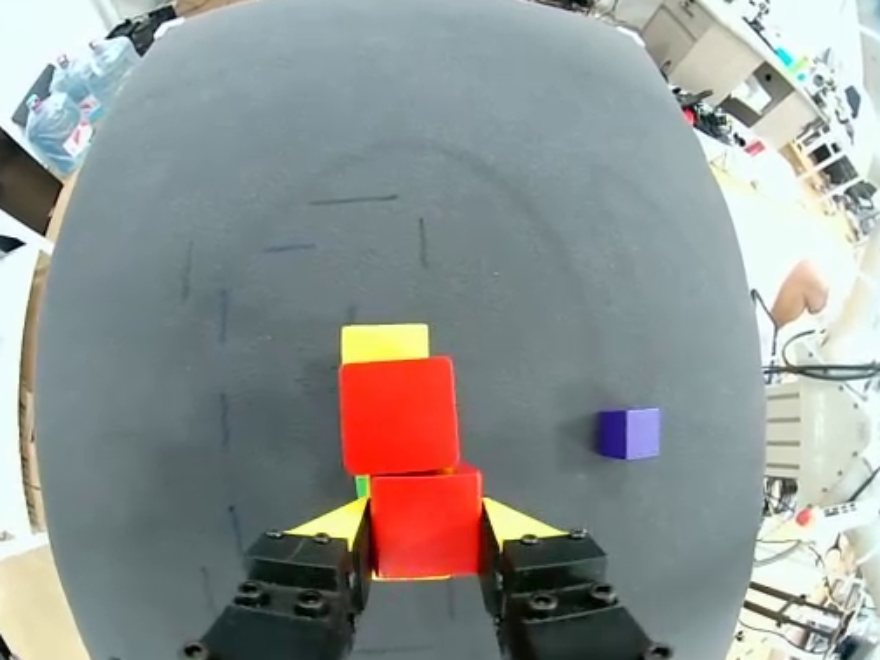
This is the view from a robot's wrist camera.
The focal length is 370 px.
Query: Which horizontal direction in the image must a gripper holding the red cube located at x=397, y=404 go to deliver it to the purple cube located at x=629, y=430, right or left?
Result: Right
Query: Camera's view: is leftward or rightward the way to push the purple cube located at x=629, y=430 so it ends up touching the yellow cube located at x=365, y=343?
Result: Leftward
